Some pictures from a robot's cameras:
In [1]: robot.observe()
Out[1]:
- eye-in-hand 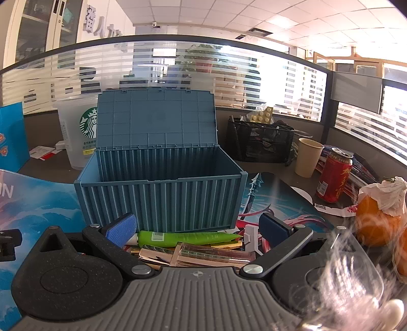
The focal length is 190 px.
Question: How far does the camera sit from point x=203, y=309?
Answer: The camera sees point x=203, y=309 at a depth of 4 cm.

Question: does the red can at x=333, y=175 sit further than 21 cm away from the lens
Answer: Yes.

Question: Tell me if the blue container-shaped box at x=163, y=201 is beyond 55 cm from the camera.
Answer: No.

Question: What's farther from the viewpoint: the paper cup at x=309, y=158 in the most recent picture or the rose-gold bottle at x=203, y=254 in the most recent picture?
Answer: Between the paper cup at x=309, y=158 in the most recent picture and the rose-gold bottle at x=203, y=254 in the most recent picture, the one lying at greater depth is the paper cup.

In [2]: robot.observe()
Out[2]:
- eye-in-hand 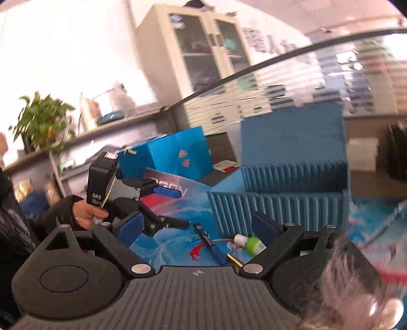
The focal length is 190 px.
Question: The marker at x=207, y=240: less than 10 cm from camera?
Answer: No.

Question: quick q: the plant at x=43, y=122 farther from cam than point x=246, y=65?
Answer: No.

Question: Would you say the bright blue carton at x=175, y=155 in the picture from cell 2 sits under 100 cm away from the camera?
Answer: Yes.

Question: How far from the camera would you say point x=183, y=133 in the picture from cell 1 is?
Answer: Looking through the camera, point x=183, y=133 in the picture from cell 1 is about 32 cm away.

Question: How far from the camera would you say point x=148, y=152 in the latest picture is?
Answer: The image puts point x=148, y=152 in the latest picture at a depth of 58 cm.

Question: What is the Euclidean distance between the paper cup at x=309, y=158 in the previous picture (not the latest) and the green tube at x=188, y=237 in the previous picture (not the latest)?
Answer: Going straight from the paper cup at x=309, y=158 in the previous picture (not the latest) to the green tube at x=188, y=237 in the previous picture (not the latest) covers 38 cm.

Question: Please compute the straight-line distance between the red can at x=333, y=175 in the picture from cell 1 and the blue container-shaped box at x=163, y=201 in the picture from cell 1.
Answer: As the crow flies, the red can at x=333, y=175 in the picture from cell 1 to the blue container-shaped box at x=163, y=201 in the picture from cell 1 is 34 cm.

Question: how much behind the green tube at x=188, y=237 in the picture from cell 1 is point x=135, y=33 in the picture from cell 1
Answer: The front-to-back separation from the green tube at x=188, y=237 in the picture from cell 1 back to point x=135, y=33 in the picture from cell 1 is 269 cm.

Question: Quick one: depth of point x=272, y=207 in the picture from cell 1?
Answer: In camera coordinates, point x=272, y=207 in the picture from cell 1 has a depth of 33 cm.

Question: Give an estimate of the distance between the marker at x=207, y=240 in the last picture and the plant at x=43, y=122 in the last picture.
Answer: The distance of the marker at x=207, y=240 in the last picture from the plant at x=43, y=122 in the last picture is about 98 cm.

